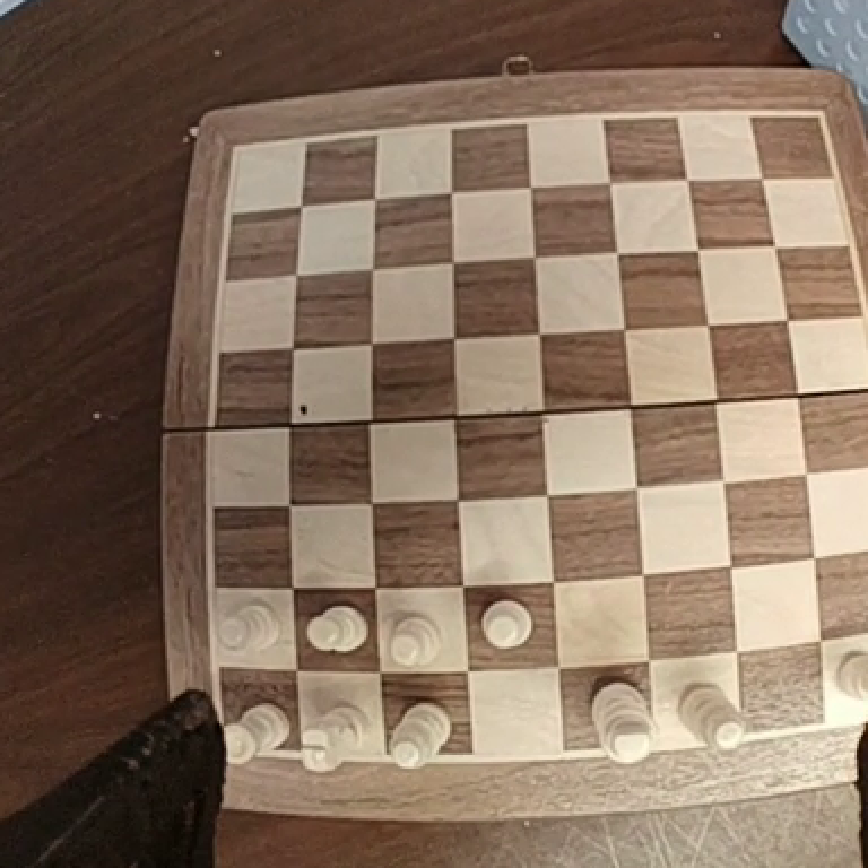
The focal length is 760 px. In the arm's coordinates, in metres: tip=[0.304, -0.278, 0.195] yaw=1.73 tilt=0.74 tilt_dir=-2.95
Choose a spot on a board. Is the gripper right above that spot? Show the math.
Board: at (552, 344)
Where the gripper would land: (558, 656)
Error right in the image ≈ -0.003 m
Error up in the image ≈ 0.110 m
Image right, in the arm's axes = (cos(yaw), sin(yaw)) = (cos(1.73), sin(1.73)) = (-0.159, 0.987)
Image up, in the arm's axes = (-sin(yaw), cos(yaw)) = (-0.987, -0.159)
Move = error right × image right + error up × image up = -0.003 × (-0.159, 0.987) + 0.110 × (-0.987, -0.159) = (-0.108, -0.020) m
Target = tip + move = (0.304, -0.278) + (-0.108, -0.020) = (0.196, -0.298) m
Length of the move = √((-0.108)² + (-0.020)²) = 0.110 m
Lined up (within 0.02 m)? 0.110 ≥ 0.02, so no
